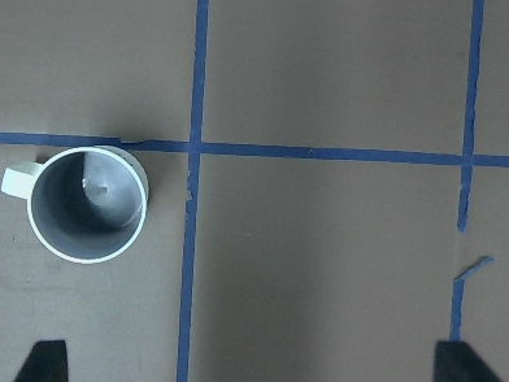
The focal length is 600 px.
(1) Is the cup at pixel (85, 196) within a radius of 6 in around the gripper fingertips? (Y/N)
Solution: N
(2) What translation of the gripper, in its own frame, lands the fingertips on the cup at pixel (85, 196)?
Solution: left by 4.5 in, down by 1.3 in, forward by 14.1 in
